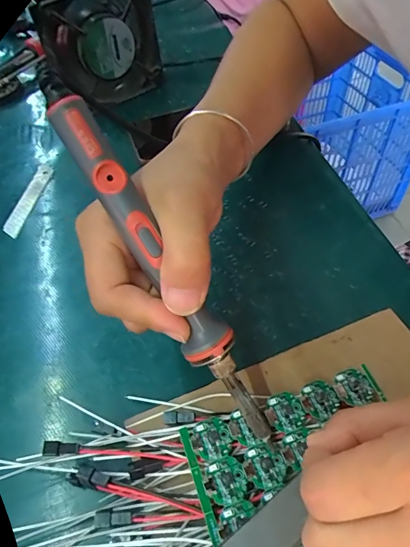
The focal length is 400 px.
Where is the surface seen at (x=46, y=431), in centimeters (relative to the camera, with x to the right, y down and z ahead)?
(-10.0, 10.0, 24.9)

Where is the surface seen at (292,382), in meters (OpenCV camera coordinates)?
(0.056, 0.070, 0.254)

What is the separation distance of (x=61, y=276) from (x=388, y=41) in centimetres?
30.9

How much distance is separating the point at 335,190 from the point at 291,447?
0.764 ft

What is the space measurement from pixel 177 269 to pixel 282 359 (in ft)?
0.411

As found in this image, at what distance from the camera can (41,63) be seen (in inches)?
21.66

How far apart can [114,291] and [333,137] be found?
92.8cm

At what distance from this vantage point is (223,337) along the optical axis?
0.632ft

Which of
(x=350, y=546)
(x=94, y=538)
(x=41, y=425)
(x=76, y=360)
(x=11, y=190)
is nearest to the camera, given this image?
(x=350, y=546)

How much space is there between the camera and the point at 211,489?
0.675 ft

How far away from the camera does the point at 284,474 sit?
0.210 metres

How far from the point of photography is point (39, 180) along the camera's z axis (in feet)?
1.342

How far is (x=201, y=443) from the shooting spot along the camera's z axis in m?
0.219

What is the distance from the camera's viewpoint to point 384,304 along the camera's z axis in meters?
0.283

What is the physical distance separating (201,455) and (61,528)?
0.276ft

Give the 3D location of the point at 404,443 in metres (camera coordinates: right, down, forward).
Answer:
(0.066, 0.057, 0.131)

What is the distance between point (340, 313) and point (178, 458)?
148 millimetres

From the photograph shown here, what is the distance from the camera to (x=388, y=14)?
0.272 meters

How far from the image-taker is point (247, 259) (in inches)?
12.84

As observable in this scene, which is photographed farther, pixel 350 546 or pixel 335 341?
pixel 335 341

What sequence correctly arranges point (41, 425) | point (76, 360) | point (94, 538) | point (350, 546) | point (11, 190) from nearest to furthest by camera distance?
point (350, 546) → point (94, 538) → point (41, 425) → point (76, 360) → point (11, 190)

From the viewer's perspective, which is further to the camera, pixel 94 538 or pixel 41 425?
pixel 41 425
